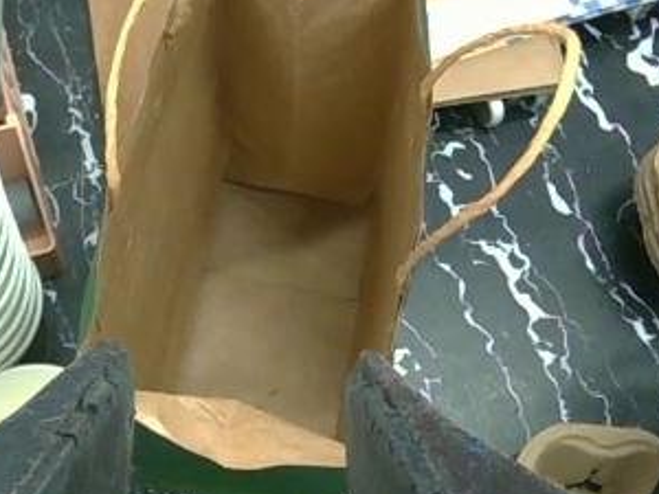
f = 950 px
**I'm trying to figure out if the spot at pixel <431, 394> or the spot at pixel <286, 7> is closer to the camera. Which?
A: the spot at pixel <431, 394>
B: the spot at pixel <286, 7>**
B

**Determine whether the spot at pixel <532, 323> is positioned at a distance of less than 40 in from the camera.
A: Yes
B: No**
A

**Between the spot at pixel <486, 236> and the spot at pixel <172, 299>, which is nearer the lens?
A: the spot at pixel <172, 299>
B: the spot at pixel <486, 236>**
A

**I want to know how far the spot at pixel <425, 367> is from the camera.
A: 12.6 in
B: 6.8 in
C: 3.6 in
D: 23.5 in**
D

**Where along the depth axis is the spot at pixel <460, 102>, counting from the camera?
A: 17.1 in
B: 36.1 in
C: 24.8 in
D: 52.6 in**
C

**I want to know how far the spot at pixel <460, 102> is from the spot at pixel <431, 394>.
A: 4.1 in
B: 7.5 in**
B

